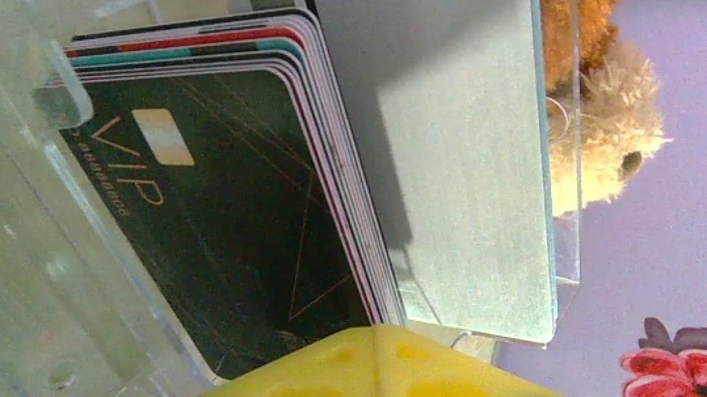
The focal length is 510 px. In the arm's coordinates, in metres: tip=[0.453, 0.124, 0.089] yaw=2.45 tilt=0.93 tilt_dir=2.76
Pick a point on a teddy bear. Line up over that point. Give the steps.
Teddy bear: at (604, 33)
Where the gripper would land: (149, 255)
Offset right in the image ~ 0.121 m
Offset up in the image ~ 0.059 m
Image right, in the arm's axes = (cos(yaw), sin(yaw)) = (cos(2.45), sin(2.45)) = (-0.770, 0.638)
Image up, in the arm's axes = (-sin(yaw), cos(yaw)) = (-0.638, -0.770)
Move = offset right * image right + offset up * image up = 0.121 * (-0.770, 0.638) + 0.059 * (-0.638, -0.770) = (-0.131, 0.032) m
New position = tip + move = (0.453, 0.124) + (-0.131, 0.032) = (0.322, 0.156) m
Length of the move = sqrt((-0.131)**2 + 0.032**2) = 0.135 m
Lined up to begin with (within 0.02 m)? 0.135 >= 0.02, so no
